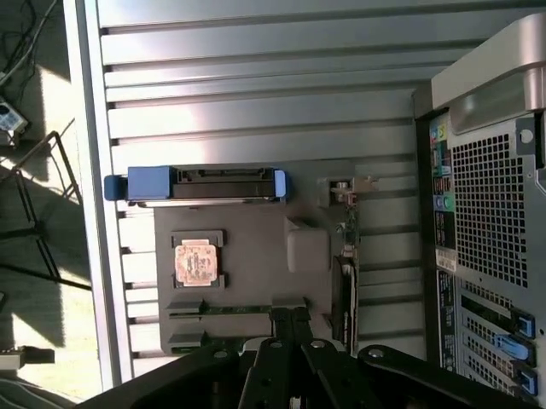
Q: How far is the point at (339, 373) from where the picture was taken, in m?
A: ~0.088 metres
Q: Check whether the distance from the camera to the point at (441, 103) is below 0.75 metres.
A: yes
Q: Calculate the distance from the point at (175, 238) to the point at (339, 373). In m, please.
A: ~0.290 metres
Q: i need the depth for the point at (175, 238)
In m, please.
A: ~0.353 metres
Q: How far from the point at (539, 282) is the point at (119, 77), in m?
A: ~0.419 metres
